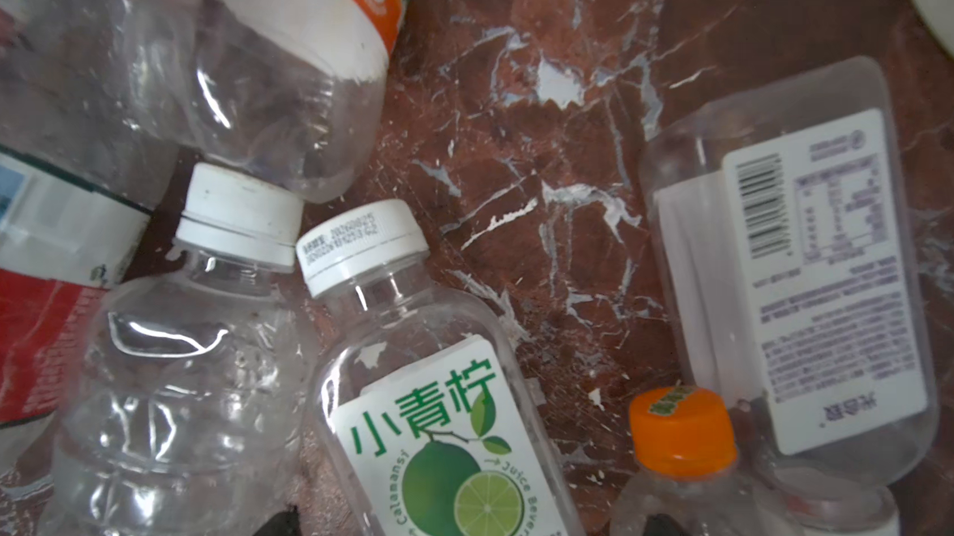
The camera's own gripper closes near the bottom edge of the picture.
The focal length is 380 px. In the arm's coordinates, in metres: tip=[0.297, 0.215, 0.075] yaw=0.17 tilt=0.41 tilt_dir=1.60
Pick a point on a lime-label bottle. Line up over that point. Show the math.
Lime-label bottle: at (454, 441)
Going straight down, the gripper lands at: (456, 480)
Error right in the picture ≈ 0.000 m
Error up in the picture ≈ 0.012 m
Picture right, in the arm's axes = (cos(yaw), sin(yaw)) = (cos(0.17), sin(0.17)) = (0.986, 0.169)
Picture up, in the arm's axes = (-sin(yaw), cos(yaw)) = (-0.169, 0.986)
Move = error right · picture right + error up · picture up = 0.000 · (0.986, 0.169) + 0.012 · (-0.169, 0.986) = (-0.002, 0.012) m
Goal = tip + move = (0.297, 0.215) + (-0.002, 0.012) = (0.295, 0.227) m
Distance to move = √((-0.002)² + 0.012²) = 0.012 m
Lined up before the move (within 0.02 m)? 0.012 < 0.02, so yes
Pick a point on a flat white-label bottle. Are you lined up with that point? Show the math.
Flat white-label bottle: at (788, 276)
Going straight down, the gripper lands at: (456, 480)
Error right in the picture ≈ 0.106 m
Error up in the picture ≈ 0.059 m
Picture right, in the arm's axes = (cos(yaw), sin(yaw)) = (cos(0.17), sin(0.17)) = (0.986, 0.169)
Picture up, in the arm's axes = (-sin(yaw), cos(yaw)) = (-0.169, 0.986)
Move = error right · picture right + error up · picture up = 0.106 · (0.986, 0.169) + 0.059 · (-0.169, 0.986) = (0.095, 0.076) m
Goal = tip + move = (0.297, 0.215) + (0.095, 0.076) = (0.392, 0.291) m
Distance to move = √(0.095² + 0.076²) = 0.122 m
Lined up (within 0.02 m)? 0.122 ≥ 0.02, so no
